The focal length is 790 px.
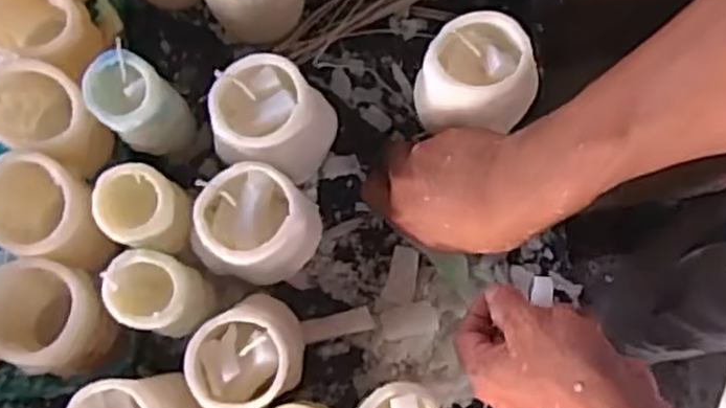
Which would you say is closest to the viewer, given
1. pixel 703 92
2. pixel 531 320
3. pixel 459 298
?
pixel 703 92

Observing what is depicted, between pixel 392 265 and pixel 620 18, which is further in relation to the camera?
pixel 620 18

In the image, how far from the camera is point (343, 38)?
0.616 m

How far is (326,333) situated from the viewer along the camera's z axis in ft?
1.866

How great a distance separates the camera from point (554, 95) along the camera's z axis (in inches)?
36.88

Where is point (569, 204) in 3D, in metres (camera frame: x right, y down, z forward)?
(0.119, 0.000, 0.454)

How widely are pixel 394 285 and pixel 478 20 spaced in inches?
7.71

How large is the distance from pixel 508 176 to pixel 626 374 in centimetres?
12.9

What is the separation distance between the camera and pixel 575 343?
0.424 meters

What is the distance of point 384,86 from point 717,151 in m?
0.267

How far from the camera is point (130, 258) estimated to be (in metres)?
0.490

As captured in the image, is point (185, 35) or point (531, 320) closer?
point (531, 320)

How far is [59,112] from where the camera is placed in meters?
0.597

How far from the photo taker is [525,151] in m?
0.462

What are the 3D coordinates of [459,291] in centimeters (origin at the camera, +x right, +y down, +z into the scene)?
(7.0, 6.3, 57.0)

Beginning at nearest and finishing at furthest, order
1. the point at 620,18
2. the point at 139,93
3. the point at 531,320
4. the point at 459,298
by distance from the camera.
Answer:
the point at 531,320
the point at 139,93
the point at 459,298
the point at 620,18

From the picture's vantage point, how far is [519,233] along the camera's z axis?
47.9 cm

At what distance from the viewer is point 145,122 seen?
514mm

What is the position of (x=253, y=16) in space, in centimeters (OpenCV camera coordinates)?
(-7.8, -13.4, 56.5)

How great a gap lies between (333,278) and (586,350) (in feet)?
0.718

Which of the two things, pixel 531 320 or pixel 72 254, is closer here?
pixel 531 320

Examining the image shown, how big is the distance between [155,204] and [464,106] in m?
0.209

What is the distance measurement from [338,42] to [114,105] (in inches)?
7.39
